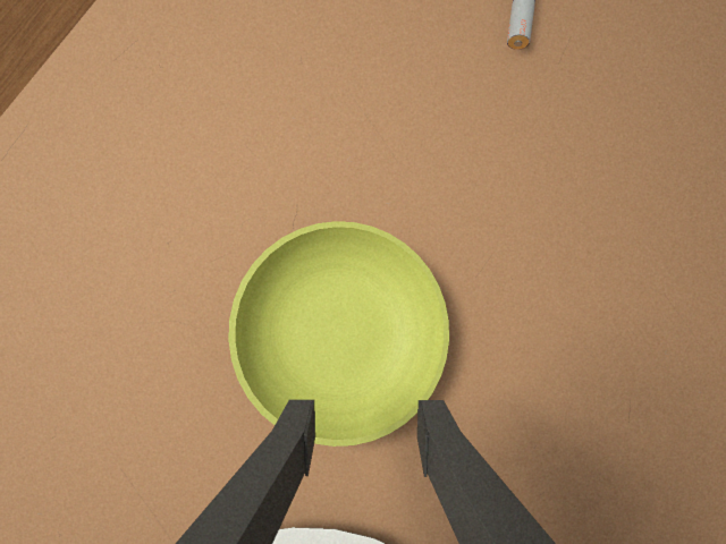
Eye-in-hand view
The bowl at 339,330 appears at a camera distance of 9.9 in.
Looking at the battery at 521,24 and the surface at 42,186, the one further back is the battery at 521,24.
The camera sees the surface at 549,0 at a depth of 12.4 in.
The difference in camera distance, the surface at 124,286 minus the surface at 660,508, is -1.8 in.
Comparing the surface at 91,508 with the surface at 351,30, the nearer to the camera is the surface at 91,508.
